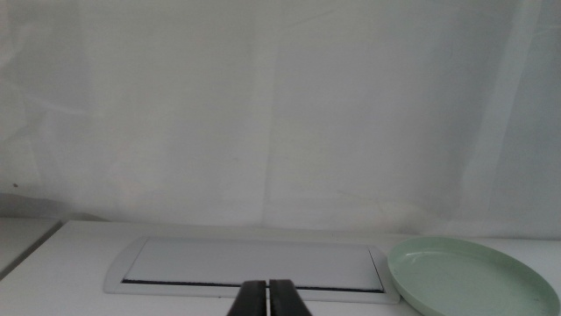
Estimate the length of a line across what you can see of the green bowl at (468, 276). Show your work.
True size ≈ 16.7 cm
Edge pixels: (392, 276), (541, 276)
Size in the image = 541 − 392 = 149 px
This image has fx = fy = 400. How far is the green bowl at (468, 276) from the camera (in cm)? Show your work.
Distance from the camera = focal length × true size ÷ size in the image = 400 × 16.7 ÷ 149 = 44.8 cm
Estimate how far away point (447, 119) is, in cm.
52.3
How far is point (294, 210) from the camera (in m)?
0.573
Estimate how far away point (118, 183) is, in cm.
56.2
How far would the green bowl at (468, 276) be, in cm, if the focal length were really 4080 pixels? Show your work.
Distance from the camera = focal length × true size ÷ size in the image = 4080 × 16.7 ÷ 149 = 457.3 cm
